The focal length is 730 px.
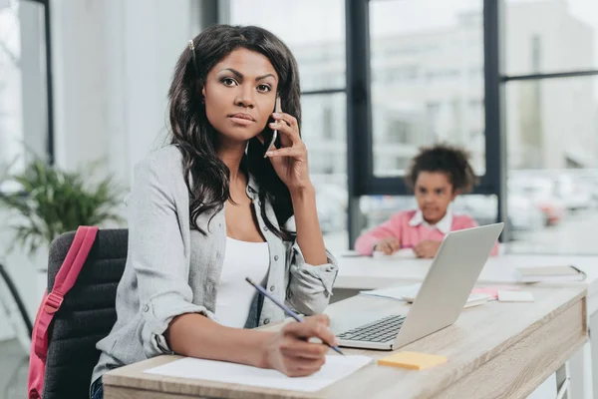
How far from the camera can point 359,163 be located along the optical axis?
4.68 metres

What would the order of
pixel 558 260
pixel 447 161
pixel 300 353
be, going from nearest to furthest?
1. pixel 300 353
2. pixel 558 260
3. pixel 447 161

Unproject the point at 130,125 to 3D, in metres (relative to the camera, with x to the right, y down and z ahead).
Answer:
(-1.10, -0.48, 4.78)

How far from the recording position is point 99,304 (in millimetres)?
1666

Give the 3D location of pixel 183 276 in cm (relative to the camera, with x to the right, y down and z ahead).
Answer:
(-21, 14, 134)

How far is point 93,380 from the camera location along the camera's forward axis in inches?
55.8

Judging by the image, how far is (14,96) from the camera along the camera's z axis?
448 cm

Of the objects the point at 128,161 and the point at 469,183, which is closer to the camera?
the point at 469,183

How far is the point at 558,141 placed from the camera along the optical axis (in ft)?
13.8

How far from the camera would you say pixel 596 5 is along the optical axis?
4141 mm

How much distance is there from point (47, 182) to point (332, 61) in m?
1.97

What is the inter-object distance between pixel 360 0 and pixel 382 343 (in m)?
3.77

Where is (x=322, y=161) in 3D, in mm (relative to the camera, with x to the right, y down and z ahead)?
(153, -250, 4785)

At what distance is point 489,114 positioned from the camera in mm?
4309

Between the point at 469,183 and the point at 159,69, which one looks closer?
the point at 469,183

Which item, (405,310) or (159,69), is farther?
(159,69)

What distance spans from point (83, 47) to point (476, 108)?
8.27 ft

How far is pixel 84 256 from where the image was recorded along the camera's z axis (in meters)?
1.62

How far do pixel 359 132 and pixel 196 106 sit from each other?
3217 millimetres

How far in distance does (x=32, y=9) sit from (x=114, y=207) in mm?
1346

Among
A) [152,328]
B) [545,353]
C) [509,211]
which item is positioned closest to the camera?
[152,328]

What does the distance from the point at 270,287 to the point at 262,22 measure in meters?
3.75

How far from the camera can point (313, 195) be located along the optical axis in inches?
63.6
